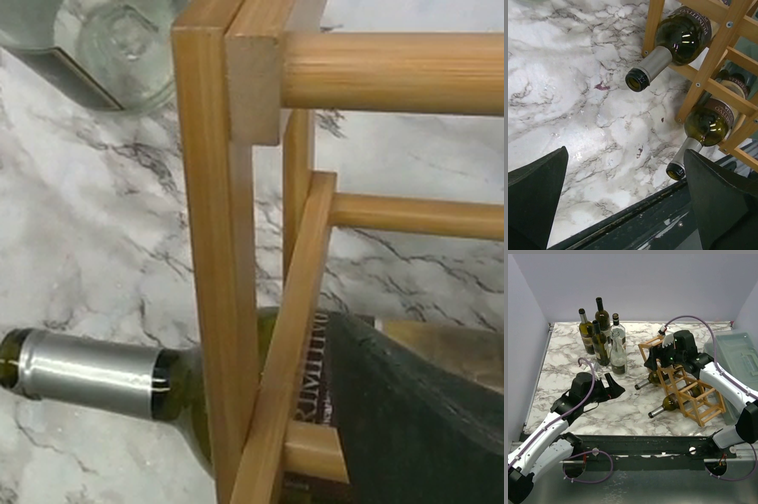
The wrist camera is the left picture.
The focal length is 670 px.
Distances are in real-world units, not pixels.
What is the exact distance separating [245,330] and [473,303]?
0.669ft

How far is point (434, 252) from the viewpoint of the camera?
0.331 metres

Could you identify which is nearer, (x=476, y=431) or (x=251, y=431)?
(x=476, y=431)

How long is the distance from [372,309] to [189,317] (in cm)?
9.1

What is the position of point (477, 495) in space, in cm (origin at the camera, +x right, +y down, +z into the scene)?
(2.6, 2.8, 8.1)

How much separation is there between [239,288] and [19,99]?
29.3 centimetres

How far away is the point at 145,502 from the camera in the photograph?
0.341 metres

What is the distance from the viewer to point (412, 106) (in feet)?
0.362

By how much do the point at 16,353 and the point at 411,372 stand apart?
19.6 centimetres

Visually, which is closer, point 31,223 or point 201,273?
point 201,273

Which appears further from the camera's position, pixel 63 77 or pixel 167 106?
pixel 167 106

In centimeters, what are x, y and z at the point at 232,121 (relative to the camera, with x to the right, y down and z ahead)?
(-0.3, -2.2, 11.3)

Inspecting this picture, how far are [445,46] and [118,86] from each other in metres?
0.225

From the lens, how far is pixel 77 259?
1.186 ft

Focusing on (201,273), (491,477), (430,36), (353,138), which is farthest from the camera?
(353,138)

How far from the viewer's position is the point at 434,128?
33.7 centimetres

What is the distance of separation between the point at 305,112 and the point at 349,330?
4.36 inches

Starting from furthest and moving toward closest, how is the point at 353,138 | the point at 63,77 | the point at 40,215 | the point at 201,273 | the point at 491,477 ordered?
the point at 40,215 → the point at 353,138 → the point at 63,77 → the point at 201,273 → the point at 491,477

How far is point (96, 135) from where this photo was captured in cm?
36.8

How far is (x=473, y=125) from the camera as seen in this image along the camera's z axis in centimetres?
33.5

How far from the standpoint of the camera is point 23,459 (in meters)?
0.354

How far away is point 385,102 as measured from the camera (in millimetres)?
111

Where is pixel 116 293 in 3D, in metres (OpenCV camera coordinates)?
(-0.073, 0.022, 0.355)
